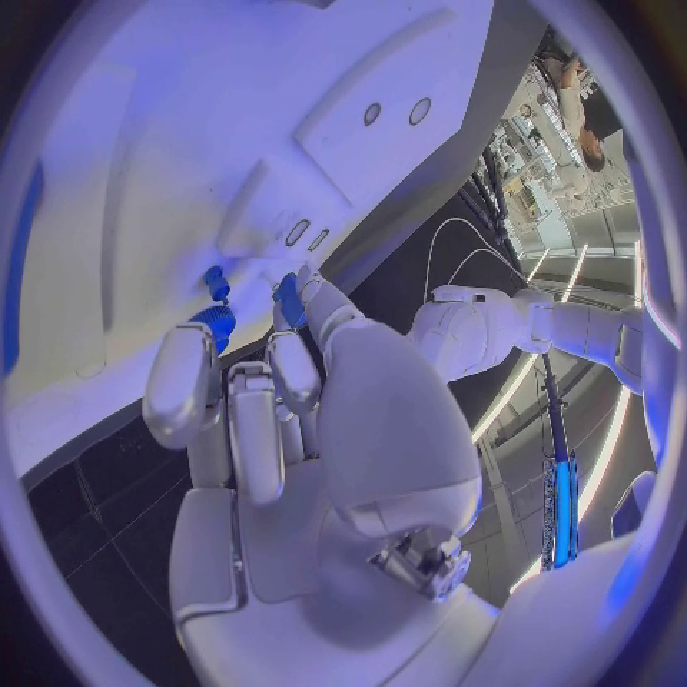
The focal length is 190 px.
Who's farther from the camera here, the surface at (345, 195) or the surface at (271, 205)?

The surface at (345, 195).

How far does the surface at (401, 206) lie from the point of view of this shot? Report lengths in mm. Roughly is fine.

About 272 mm.

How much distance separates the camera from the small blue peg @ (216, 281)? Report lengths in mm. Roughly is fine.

About 112 mm.

